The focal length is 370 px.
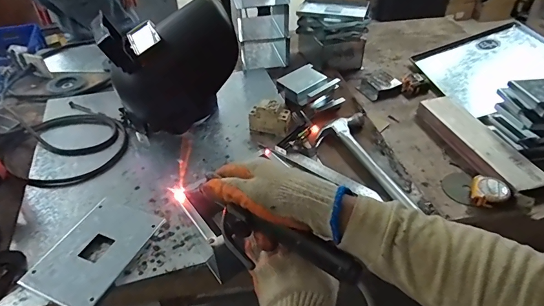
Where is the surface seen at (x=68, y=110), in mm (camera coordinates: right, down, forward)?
(-489, -102, 880)

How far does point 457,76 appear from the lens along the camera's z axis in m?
0.97

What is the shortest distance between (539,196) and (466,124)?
0.20 m

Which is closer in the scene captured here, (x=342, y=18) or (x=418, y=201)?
(x=418, y=201)

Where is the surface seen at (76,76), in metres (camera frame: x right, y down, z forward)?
(-0.552, -0.216, 1.034)

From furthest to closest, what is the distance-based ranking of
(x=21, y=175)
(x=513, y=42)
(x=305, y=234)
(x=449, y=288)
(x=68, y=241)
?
(x=513, y=42) > (x=21, y=175) > (x=68, y=241) > (x=305, y=234) > (x=449, y=288)

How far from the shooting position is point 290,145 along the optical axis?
757 millimetres

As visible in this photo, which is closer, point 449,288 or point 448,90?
point 449,288

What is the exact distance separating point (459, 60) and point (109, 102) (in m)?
0.92

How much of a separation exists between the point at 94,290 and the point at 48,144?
406mm

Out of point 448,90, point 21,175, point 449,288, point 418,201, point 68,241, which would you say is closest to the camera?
point 449,288

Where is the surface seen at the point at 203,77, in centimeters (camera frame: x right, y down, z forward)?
(-14.6, -16.0, 77.7)

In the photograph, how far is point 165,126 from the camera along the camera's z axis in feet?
2.61

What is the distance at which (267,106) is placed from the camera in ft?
2.53

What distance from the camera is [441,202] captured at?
65.8cm

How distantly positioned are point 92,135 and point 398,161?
2.156 feet

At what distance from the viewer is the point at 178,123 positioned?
803 millimetres

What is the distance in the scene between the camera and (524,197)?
2.072ft

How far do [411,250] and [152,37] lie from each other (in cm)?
62.1

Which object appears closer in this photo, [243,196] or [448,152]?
[243,196]

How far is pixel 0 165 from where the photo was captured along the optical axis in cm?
70.5

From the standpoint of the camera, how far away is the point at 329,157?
0.75 meters

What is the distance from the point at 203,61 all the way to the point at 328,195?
0.49 metres
